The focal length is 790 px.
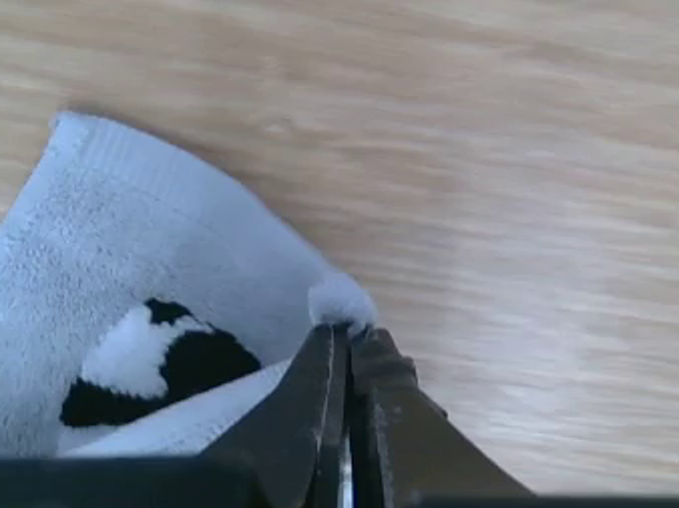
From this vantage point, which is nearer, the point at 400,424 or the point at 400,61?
the point at 400,424

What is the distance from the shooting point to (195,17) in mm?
210

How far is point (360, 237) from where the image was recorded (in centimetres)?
22.4

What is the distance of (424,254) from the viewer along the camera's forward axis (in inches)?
8.90

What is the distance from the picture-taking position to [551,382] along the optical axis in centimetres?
23.6

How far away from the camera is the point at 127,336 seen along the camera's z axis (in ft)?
0.734

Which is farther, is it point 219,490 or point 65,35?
point 65,35

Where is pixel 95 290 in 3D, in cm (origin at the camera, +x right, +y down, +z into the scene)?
(-6.8, 1.0, 22.0)

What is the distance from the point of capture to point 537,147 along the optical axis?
222mm

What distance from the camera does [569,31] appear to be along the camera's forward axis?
217mm

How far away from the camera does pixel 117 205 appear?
216 mm

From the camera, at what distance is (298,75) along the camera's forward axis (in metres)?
0.214

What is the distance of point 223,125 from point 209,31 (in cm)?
2.5

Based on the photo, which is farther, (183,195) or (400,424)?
(183,195)

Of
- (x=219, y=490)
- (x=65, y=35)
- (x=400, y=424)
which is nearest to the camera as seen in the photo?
(x=219, y=490)

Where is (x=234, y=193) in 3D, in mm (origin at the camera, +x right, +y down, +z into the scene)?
(-29, -16, 216)

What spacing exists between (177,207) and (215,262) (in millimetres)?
18

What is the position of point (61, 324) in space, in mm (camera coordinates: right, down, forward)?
(-78, 20, 222)

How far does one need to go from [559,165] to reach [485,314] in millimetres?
48

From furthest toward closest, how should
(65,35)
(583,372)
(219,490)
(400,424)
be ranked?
(583,372) > (65,35) > (400,424) > (219,490)

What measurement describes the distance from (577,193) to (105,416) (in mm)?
150

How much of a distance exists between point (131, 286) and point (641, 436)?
16.1 centimetres

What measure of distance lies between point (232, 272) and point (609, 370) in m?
0.117
